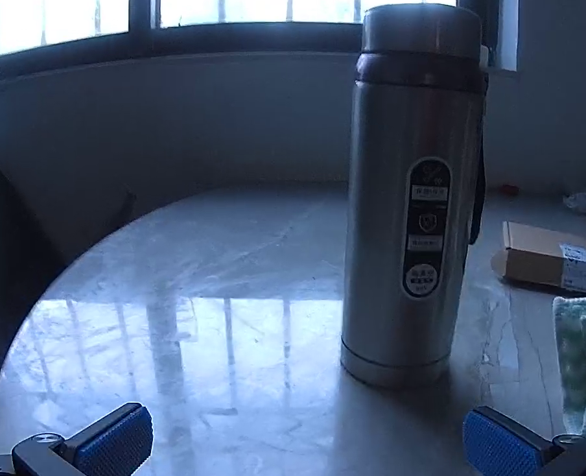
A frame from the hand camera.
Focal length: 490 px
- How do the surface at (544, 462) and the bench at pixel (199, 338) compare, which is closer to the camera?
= surface at (544, 462)
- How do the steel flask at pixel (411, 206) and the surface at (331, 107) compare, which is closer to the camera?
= steel flask at pixel (411, 206)
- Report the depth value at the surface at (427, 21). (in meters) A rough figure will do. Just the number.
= 0.24
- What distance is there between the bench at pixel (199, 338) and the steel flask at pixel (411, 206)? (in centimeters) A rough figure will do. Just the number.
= 19
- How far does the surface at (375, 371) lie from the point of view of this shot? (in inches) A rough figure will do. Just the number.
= 12
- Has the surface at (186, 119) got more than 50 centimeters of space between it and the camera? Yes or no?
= Yes
